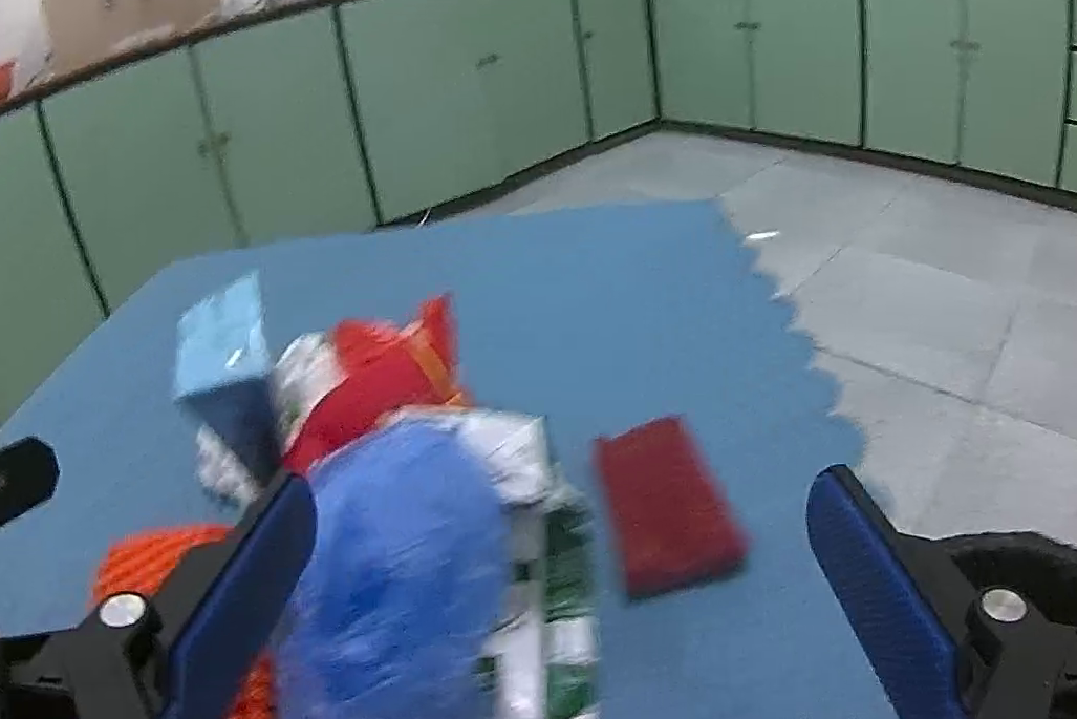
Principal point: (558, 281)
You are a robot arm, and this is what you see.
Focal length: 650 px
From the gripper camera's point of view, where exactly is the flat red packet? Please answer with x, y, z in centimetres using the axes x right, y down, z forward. [4.1, 8.4, 23.8]
